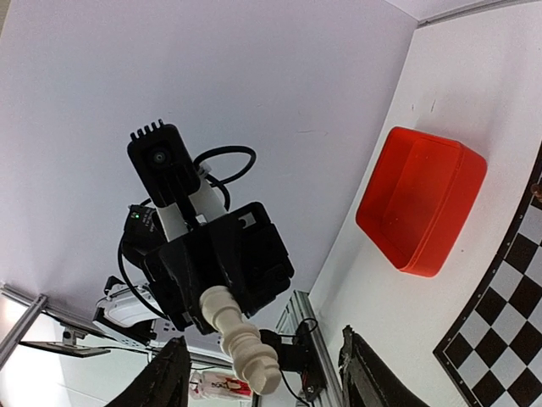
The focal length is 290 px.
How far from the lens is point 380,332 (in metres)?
0.41

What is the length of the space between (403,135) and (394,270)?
0.23 m

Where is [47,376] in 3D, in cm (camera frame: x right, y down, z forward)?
(-129.0, 102.1, 117.7)

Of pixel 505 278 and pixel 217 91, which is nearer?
pixel 505 278

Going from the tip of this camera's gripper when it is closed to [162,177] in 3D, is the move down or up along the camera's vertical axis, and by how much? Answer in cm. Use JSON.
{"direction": "up", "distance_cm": 6.9}

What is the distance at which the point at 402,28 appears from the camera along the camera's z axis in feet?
1.76

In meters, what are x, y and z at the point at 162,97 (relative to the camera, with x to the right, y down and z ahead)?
(-0.208, -0.216, 0.541)

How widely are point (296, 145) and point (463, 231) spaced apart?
1.252 feet

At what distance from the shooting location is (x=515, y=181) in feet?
0.81

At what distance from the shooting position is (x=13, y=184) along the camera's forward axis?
1.809 ft

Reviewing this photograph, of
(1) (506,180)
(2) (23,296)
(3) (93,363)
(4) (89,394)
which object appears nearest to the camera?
(1) (506,180)

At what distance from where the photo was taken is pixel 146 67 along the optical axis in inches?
20.33

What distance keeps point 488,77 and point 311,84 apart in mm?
350

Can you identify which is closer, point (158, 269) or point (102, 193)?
point (158, 269)

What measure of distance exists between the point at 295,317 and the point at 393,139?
1.596 ft

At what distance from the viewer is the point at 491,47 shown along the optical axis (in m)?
0.30

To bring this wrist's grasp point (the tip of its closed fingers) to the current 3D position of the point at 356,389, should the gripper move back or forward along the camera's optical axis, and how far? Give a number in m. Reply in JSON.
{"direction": "back", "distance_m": 0.017}

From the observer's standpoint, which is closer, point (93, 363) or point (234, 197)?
point (234, 197)

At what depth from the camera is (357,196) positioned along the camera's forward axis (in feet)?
2.06

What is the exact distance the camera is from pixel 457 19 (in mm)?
375

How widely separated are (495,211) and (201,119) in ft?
1.74

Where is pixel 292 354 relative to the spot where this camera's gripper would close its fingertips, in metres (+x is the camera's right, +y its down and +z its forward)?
(0.059, 0.263, 0.461)

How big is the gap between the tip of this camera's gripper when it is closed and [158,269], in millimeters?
120

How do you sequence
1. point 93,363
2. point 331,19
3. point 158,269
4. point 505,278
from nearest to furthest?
1. point 158,269
2. point 505,278
3. point 331,19
4. point 93,363

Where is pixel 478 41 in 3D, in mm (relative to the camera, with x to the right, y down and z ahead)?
(338, -255, 324)

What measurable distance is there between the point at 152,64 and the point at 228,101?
0.18 meters

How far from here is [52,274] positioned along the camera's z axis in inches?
25.31
